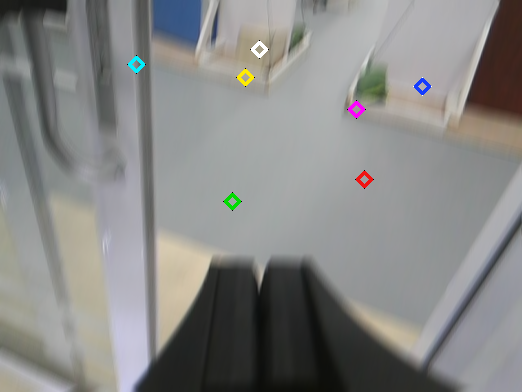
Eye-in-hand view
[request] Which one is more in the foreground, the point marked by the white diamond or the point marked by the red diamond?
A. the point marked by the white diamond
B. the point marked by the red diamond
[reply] B. the point marked by the red diamond
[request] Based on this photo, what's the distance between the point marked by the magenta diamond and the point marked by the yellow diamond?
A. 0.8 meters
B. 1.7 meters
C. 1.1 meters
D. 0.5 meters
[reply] A. 0.8 meters
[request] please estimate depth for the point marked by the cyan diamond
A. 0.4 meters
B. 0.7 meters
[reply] A. 0.4 meters
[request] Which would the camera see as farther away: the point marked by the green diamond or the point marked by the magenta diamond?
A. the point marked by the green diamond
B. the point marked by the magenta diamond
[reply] B. the point marked by the magenta diamond
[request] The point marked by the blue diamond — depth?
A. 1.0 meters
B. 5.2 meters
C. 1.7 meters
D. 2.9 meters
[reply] D. 2.9 meters
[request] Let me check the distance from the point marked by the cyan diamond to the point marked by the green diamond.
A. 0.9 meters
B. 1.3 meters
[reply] B. 1.3 meters
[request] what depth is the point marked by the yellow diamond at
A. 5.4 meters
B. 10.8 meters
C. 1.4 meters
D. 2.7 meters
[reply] D. 2.7 meters
